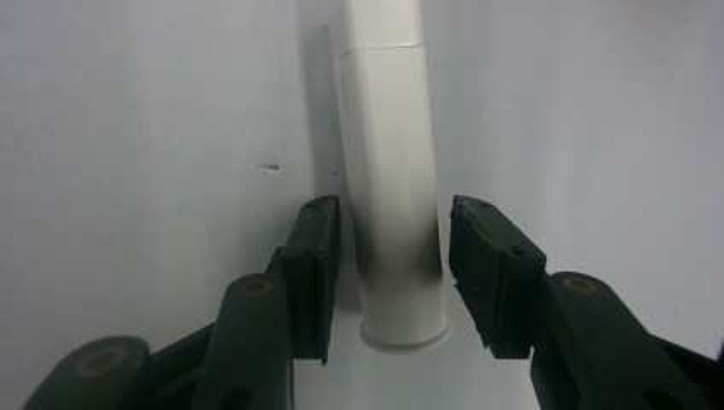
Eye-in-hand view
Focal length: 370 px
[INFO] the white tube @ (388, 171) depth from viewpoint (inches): 4
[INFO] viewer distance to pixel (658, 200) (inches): 6
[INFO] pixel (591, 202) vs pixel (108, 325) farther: pixel (591, 202)
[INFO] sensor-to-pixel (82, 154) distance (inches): 4
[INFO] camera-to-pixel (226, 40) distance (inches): 4
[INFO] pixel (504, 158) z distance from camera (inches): 5
